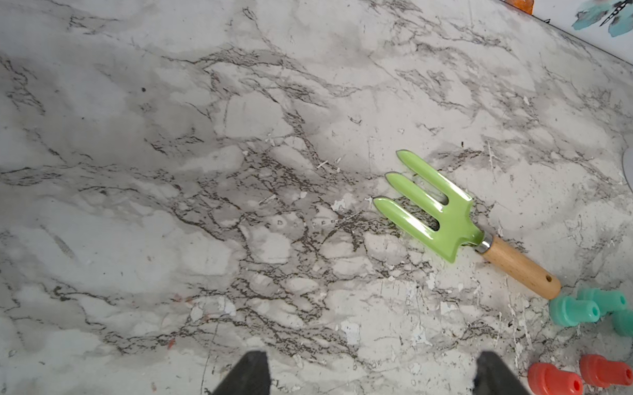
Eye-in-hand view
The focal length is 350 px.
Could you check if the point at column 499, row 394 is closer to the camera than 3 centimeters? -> Nope
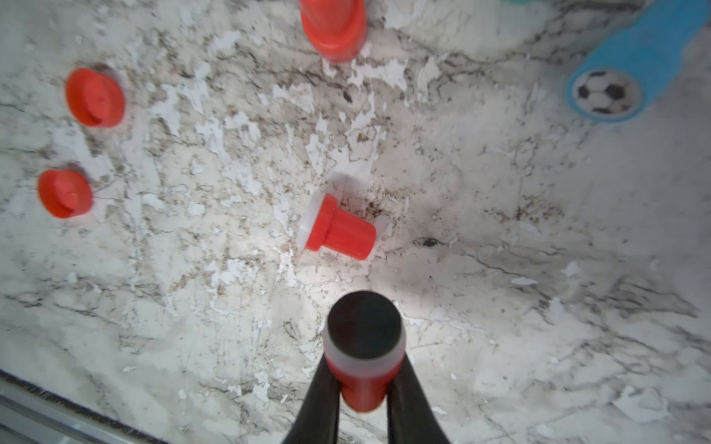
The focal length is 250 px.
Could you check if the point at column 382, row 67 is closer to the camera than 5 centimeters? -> Nope
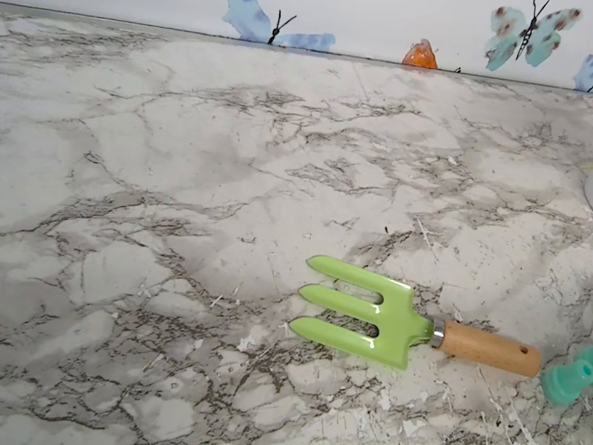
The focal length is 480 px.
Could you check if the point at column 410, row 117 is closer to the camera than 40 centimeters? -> Nope
